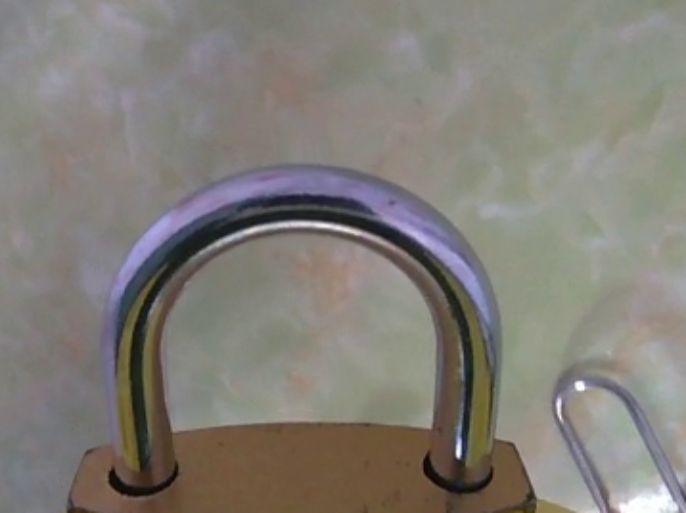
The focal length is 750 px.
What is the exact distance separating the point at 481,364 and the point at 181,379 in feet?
0.892

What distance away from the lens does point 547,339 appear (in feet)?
0.858

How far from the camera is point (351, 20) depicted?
0.849 ft

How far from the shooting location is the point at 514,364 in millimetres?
269

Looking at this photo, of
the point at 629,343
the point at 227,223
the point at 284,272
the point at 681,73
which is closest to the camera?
the point at 227,223

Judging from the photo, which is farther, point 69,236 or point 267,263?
point 69,236

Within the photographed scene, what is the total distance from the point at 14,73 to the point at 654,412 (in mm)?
291

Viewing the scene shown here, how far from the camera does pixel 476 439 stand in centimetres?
8.0

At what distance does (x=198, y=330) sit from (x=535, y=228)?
14.8 centimetres

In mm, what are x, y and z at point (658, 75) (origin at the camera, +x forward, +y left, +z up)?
(228, -93, 54)

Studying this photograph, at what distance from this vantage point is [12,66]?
0.322m

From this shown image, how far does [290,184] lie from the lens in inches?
2.80

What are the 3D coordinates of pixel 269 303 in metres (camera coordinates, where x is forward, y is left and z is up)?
(0.302, 0.030, -0.019)

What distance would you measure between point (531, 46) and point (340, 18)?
0.216ft

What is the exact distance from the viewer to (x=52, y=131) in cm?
32.3

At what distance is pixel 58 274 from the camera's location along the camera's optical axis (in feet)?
1.127

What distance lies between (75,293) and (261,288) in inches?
3.99

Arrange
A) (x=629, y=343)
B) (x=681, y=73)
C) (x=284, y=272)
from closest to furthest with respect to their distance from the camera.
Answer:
(x=681, y=73) < (x=629, y=343) < (x=284, y=272)

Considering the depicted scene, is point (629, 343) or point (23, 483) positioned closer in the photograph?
point (629, 343)

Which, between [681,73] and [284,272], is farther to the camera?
[284,272]

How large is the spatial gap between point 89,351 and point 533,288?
0.209m

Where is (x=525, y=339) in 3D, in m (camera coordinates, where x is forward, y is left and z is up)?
(0.265, -0.063, -0.029)

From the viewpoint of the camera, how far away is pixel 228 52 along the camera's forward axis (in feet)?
0.918
